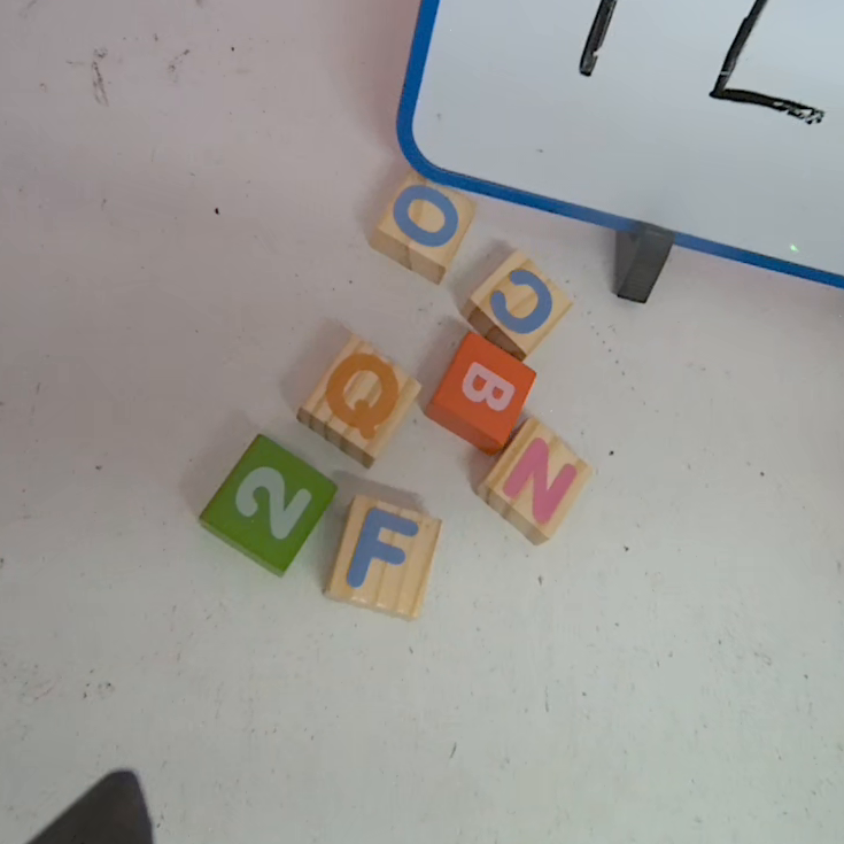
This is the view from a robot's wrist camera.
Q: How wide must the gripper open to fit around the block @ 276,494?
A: Around 3.0 centimeters across.
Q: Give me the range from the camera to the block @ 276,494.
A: Approximately 23.7 centimeters.
